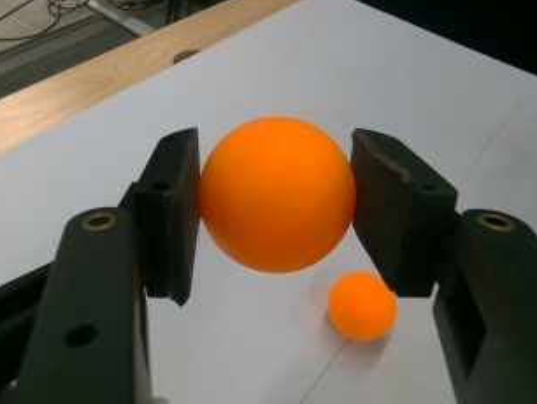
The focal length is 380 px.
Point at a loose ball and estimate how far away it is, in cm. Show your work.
Pixel: (362, 304)
Endpoints: (336, 281), (386, 332)
Size in pixels = sqrt((386 - 336)^2 + (332 - 281)^2) = 71 px
True size ≈ 3.9 cm
Distance = focal length * true size / size in pixels = 380 * 3.9 / 71 = 20.9 cm
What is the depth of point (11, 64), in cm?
155.8
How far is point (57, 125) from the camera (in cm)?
34.5
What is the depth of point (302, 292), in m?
0.255
